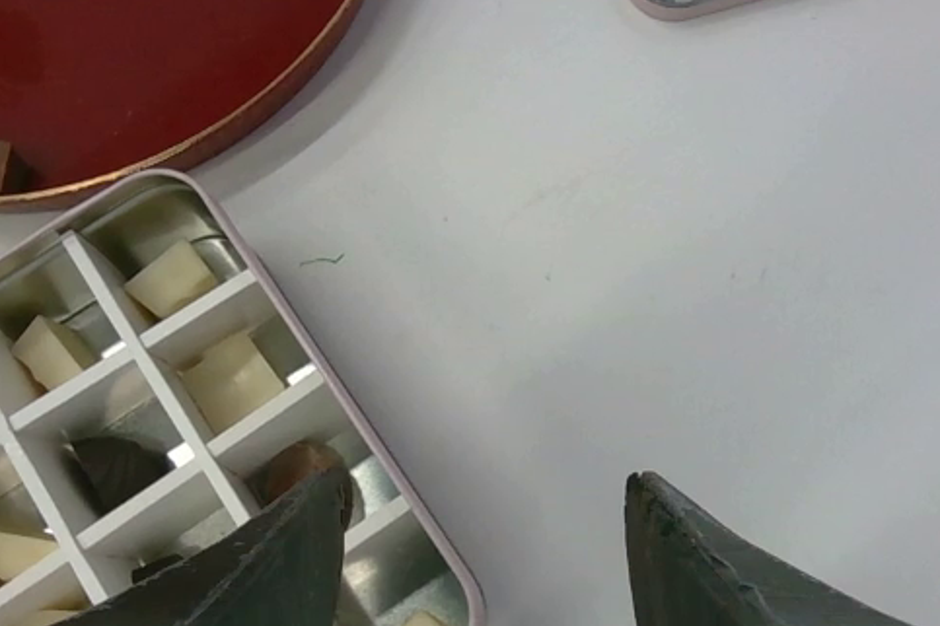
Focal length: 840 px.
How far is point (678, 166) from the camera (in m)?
0.323
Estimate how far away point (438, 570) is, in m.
0.259
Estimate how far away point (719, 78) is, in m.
0.332
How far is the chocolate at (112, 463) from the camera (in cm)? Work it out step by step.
Real span ~ 2.1 cm
Opposite edges: (84, 481), (142, 446)
Span in the image = sqrt((142 - 84)**2 + (481 - 446)**2) = 68 px
Distance from the camera = focal length * real span / span in the image = 840 * 2.1 / 68 = 25.9 cm
